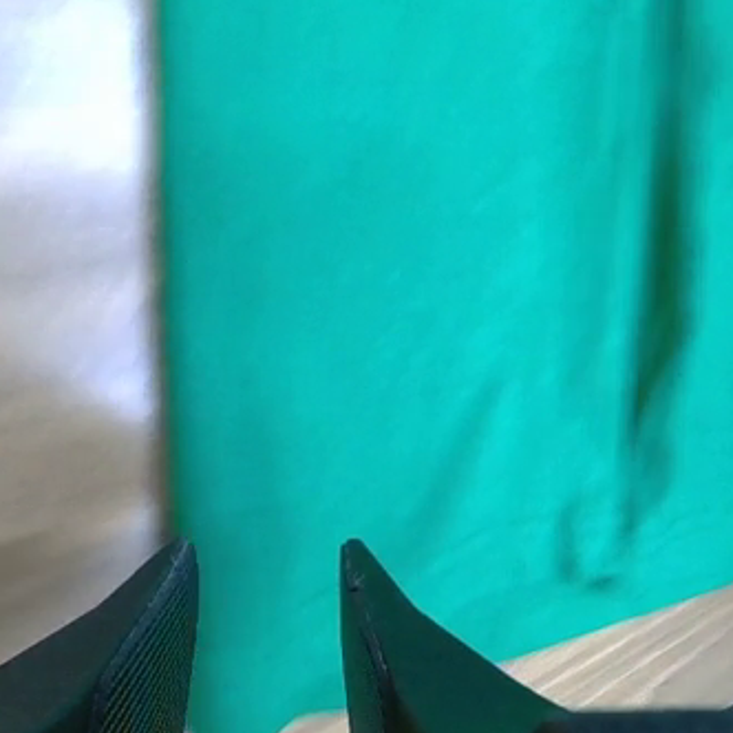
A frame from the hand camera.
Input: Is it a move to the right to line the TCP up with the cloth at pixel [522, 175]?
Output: Yes
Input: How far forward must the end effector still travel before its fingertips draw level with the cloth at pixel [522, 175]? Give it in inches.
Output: 3.9
